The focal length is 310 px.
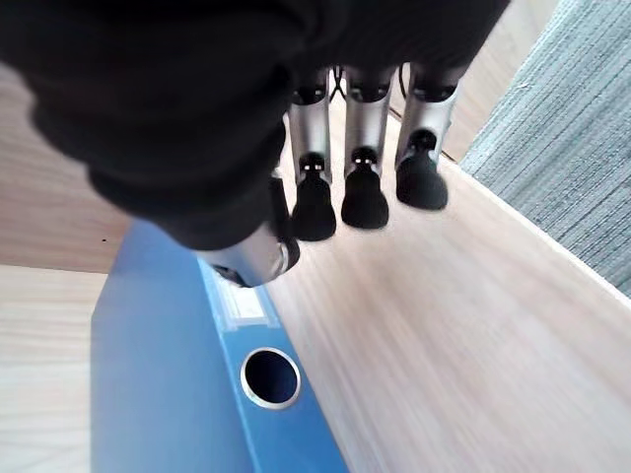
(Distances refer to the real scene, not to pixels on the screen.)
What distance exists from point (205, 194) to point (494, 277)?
108 millimetres

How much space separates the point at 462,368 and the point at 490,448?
26 mm

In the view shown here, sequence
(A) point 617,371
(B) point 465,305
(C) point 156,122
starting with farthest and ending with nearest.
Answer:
(B) point 465,305 → (A) point 617,371 → (C) point 156,122

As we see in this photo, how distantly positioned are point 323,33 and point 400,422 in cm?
13.2

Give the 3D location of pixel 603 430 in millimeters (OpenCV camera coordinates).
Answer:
(89, 52, 90)

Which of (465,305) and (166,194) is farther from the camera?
(465,305)

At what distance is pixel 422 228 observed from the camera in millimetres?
141

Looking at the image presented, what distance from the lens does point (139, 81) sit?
5.0cm

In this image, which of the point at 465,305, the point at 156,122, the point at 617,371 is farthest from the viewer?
the point at 465,305

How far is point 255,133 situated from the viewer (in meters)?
0.065

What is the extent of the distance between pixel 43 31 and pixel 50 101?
12 mm

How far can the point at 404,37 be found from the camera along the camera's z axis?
0.227ft

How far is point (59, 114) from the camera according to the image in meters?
0.055

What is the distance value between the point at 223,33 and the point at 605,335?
129 mm

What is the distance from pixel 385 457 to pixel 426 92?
0.463ft

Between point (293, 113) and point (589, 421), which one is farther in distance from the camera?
point (293, 113)

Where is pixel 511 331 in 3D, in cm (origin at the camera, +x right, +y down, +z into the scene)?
(7.4, 2.8, 11.0)

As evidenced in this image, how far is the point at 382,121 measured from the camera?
0.438ft

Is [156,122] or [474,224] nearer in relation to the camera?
[156,122]

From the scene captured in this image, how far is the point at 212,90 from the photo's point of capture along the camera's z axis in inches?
2.13

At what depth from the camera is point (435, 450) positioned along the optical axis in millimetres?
116

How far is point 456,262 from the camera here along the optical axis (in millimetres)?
127

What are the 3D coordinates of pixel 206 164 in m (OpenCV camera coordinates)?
(-0.019, -0.018, 0.064)
